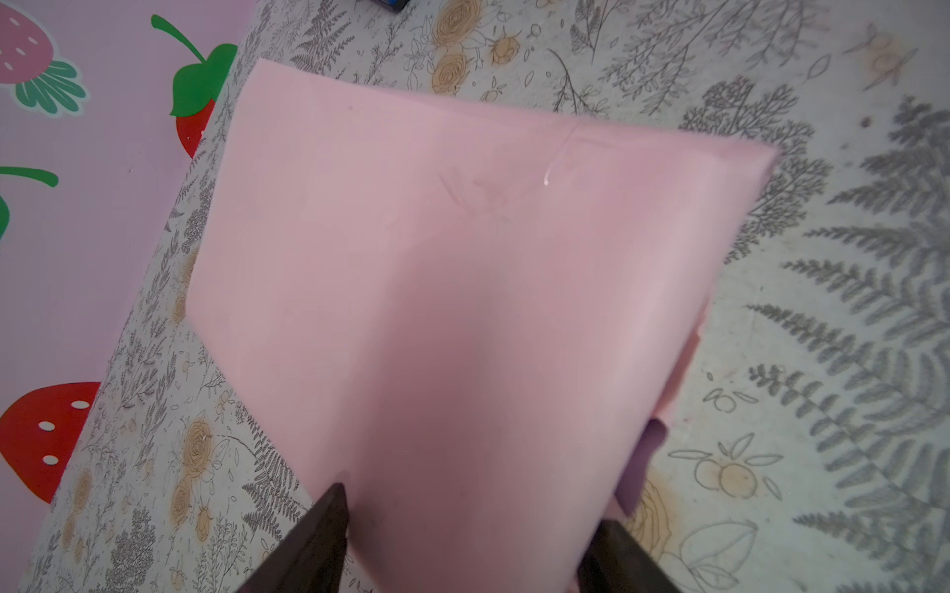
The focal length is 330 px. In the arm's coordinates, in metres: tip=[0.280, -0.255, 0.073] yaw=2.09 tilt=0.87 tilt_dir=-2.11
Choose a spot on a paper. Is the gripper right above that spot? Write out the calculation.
Paper: pixel (447, 319)
Spot straight below the gripper: (458, 503)
Error right in the picture ≈ 0.007 m (measured in the arm's xy plane; from this camera angle, the point appears left of the landing spot)
Error up in the picture ≈ 0.045 m
Picture right, in the arm's axes = (cos(yaw), sin(yaw)) = (cos(2.09), sin(2.09)) = (-0.496, 0.868)
Picture up, in the arm's axes = (-sin(yaw), cos(yaw)) = (-0.868, -0.496)
Move = error right * picture right + error up * picture up = 0.007 * (-0.496, 0.868) + 0.045 * (-0.868, -0.496) = (-0.043, -0.016) m
New position = tip + move = (0.280, -0.255) + (-0.043, -0.016) = (0.237, -0.271) m
Length of the move = sqrt((-0.043)^2 + (-0.016)^2) = 0.046 m
Lined up (within 0.02 m)? 0.046 >= 0.02, so no
